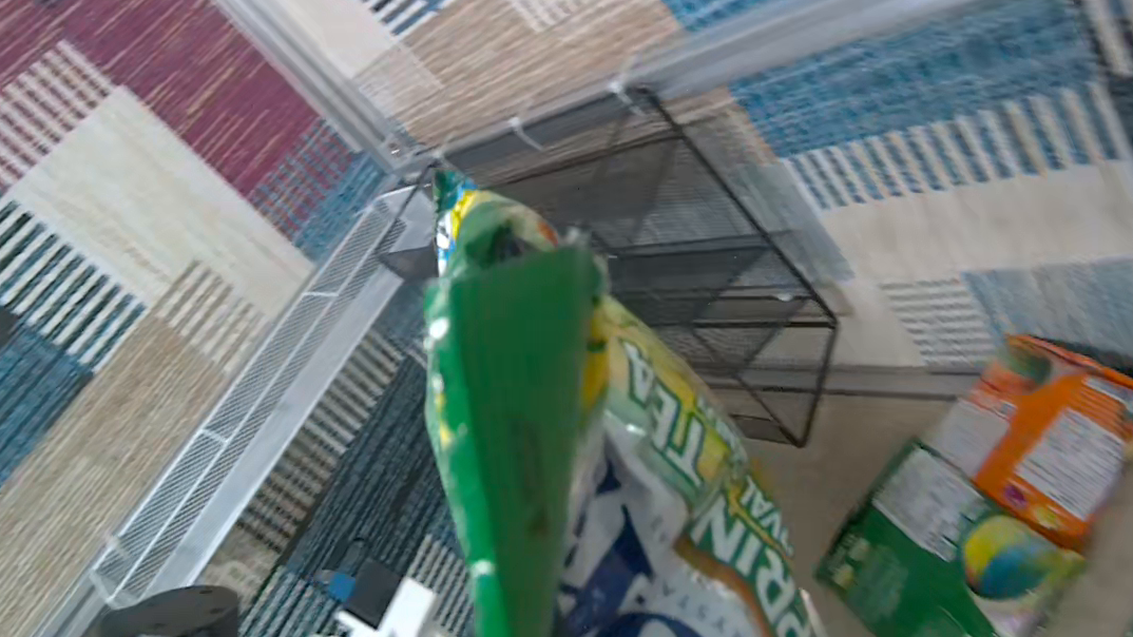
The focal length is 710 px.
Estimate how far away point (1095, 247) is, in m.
0.499
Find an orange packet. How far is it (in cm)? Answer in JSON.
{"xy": [1048, 425], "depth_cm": 52.1}
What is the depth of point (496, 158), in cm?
70.5
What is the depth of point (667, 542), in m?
0.128
